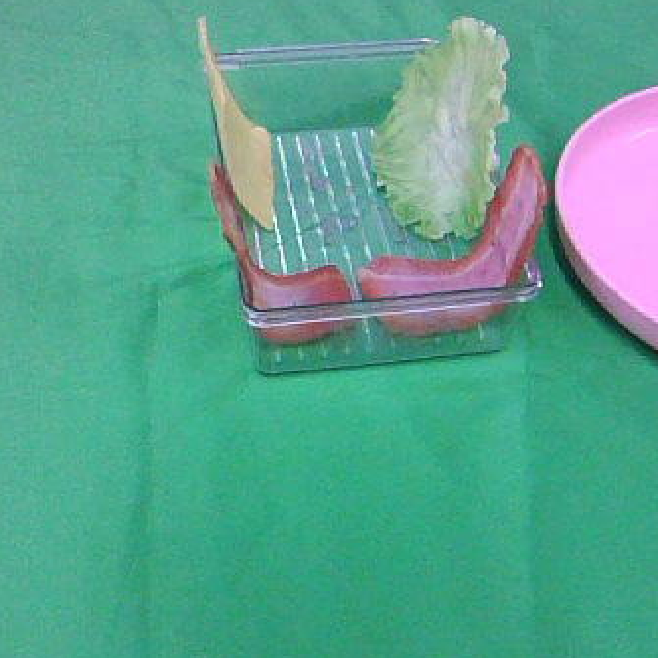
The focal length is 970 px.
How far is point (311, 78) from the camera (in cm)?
54.0
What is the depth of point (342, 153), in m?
0.551
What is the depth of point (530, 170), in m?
0.435
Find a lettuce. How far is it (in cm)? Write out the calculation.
Location: (437, 133)
Opposite edges: (421, 234), (461, 18)
Apparent span = √((461 - 421)² + (234 - 18)²) = 220 px
Real span ≈ 10.9 cm
Depth = focal length × real span / apparent span = 970 × 10.9 / 220 = 48.1 cm
